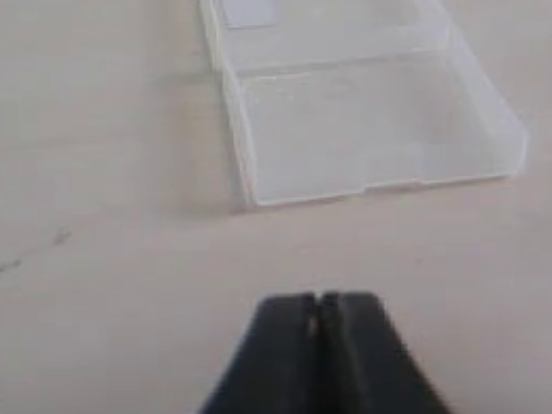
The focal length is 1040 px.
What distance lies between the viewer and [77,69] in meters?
0.472

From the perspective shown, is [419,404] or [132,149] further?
[132,149]

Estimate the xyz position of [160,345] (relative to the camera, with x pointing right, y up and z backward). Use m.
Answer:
(-0.038, -0.045, -0.350)

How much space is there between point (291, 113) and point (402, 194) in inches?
2.64

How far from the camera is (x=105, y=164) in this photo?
1.381 ft

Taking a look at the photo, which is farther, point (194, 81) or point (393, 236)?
point (194, 81)

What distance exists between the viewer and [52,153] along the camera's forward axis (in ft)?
1.397

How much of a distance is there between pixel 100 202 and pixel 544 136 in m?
0.182

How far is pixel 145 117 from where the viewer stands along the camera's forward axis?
44.3cm

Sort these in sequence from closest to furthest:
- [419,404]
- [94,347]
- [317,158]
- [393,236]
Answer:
[419,404], [94,347], [393,236], [317,158]

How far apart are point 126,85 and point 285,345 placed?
14.56 inches

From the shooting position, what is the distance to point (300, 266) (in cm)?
37.5

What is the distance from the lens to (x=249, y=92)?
45.5 cm

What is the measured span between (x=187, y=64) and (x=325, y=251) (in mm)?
136

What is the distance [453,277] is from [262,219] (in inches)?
2.93

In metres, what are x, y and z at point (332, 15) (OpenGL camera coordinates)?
(0.027, 0.093, -0.502)

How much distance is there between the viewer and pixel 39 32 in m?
0.495

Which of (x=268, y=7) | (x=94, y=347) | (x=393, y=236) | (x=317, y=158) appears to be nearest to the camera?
(x=94, y=347)

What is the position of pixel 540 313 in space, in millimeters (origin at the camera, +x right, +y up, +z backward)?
(89, -36, -357)

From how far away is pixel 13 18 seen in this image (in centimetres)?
50.5

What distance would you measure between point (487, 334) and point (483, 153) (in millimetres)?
95

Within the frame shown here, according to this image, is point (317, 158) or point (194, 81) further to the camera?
point (194, 81)

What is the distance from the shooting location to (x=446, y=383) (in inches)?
13.24
